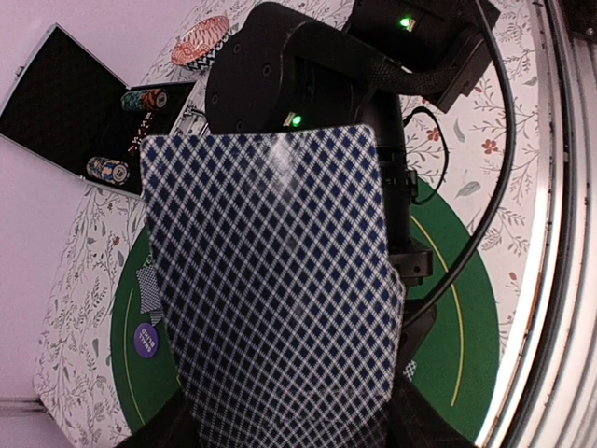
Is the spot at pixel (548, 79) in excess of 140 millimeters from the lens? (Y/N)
Y
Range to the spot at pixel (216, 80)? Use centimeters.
about 14 centimeters
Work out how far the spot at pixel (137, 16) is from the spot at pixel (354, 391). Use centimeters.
about 73 centimeters
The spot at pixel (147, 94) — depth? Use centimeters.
about 48 centimeters
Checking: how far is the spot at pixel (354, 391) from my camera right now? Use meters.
about 0.07 meters
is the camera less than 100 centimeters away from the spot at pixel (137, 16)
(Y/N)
Y
